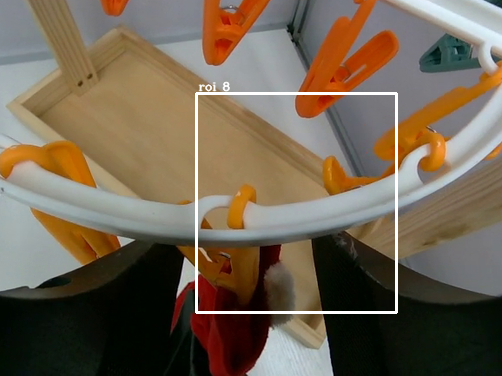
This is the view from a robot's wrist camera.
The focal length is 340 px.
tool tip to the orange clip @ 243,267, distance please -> Roughly 3.8 centimeters.
